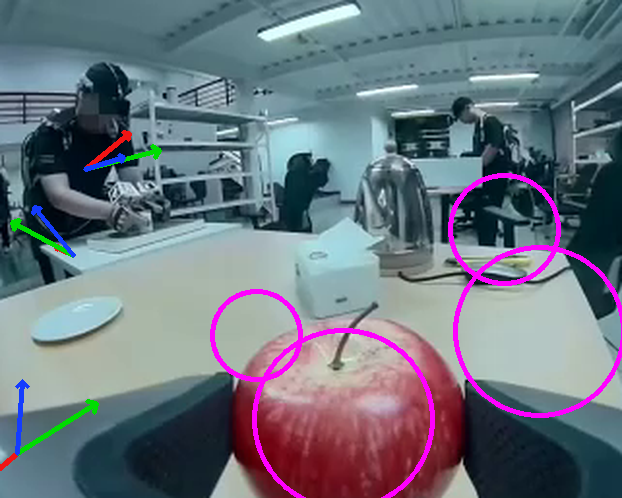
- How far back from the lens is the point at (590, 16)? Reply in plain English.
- The point at (590, 16) has a depth from the camera of 6 ft.
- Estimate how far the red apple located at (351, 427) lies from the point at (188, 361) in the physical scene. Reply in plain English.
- Measured in 3D, the distance from the point at (188, 361) to the red apple located at (351, 427) is 1 ft.
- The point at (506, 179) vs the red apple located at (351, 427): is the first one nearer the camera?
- no
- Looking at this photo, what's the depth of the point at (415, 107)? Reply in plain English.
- From where the picture was taken, the point at (415, 107) is about 15 ft away.
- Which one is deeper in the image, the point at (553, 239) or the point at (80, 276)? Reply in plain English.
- Measured from the camera, the farther of the point at (80, 276) and the point at (553, 239) is the point at (553, 239).
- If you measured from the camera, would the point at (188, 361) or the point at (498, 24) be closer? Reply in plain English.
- Of the point at (188, 361) and the point at (498, 24), the lower depth value goes to the point at (188, 361).
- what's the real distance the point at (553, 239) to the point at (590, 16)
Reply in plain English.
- distance from the point at (553, 239) to the point at (590, 16) is roughly 9 ft
